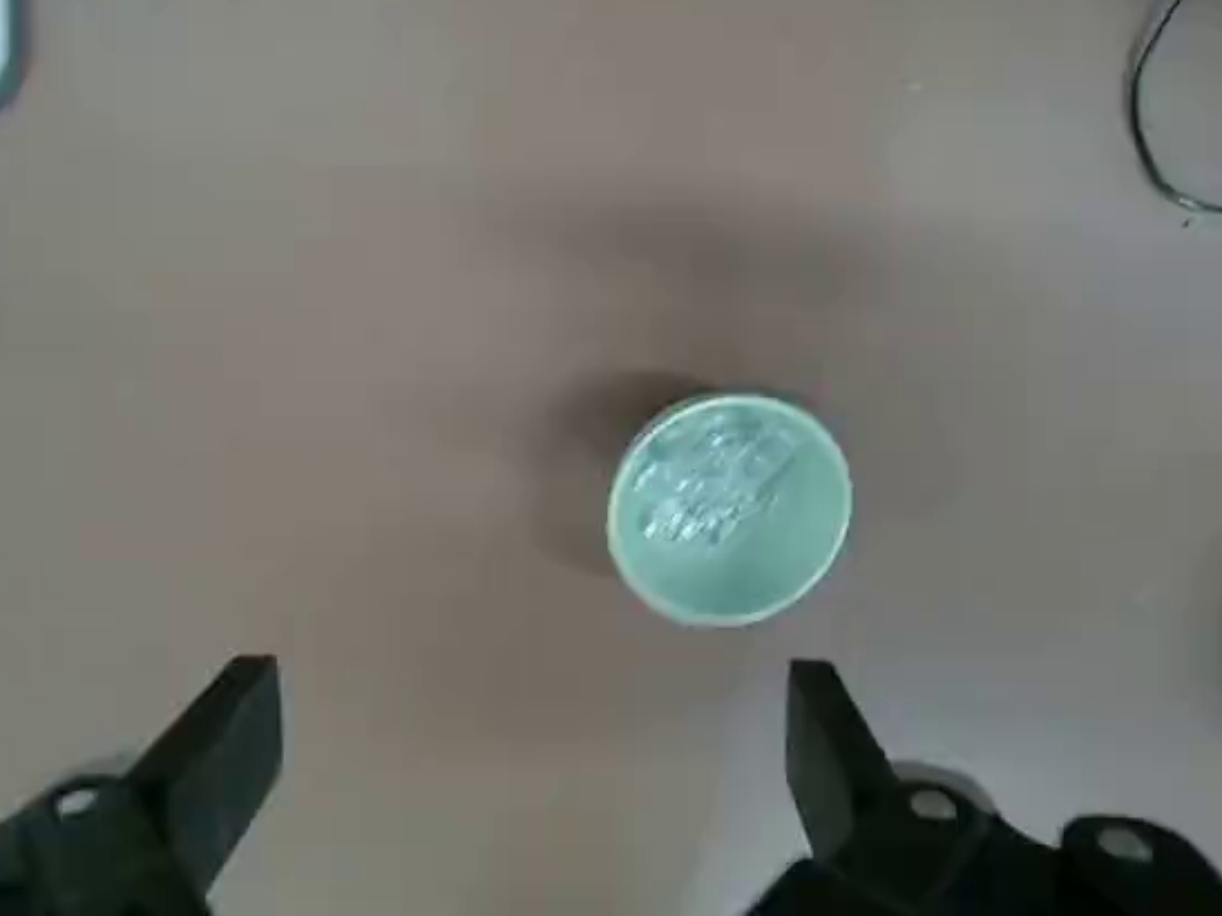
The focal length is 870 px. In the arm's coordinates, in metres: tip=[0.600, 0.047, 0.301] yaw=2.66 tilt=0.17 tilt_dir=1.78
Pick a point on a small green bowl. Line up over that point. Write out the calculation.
Small green bowl: at (742, 581)
Where the gripper would land: (514, 343)
Offset right in the image ≈ 0.113 m
Offset up in the image ≈ -0.118 m
Image right, in the arm's axes = (cos(yaw), sin(yaw)) = (cos(2.66), sin(2.66)) = (-0.886, 0.463)
Image up, in the arm's axes = (-sin(yaw), cos(yaw)) = (-0.463, -0.886)
Move = offset right · image right + offset up · image up = 0.113 · (-0.886, 0.463) + (-0.118) · (-0.463, -0.886) = (-0.045, 0.157) m
Goal = tip + move = (0.600, 0.047) + (-0.045, 0.157) = (0.555, 0.204) m
Distance to move = √((-0.045)² + 0.157²) = 0.163 m
Lined up before the move (within 0.02 m)? 0.163 ≥ 0.02, so no
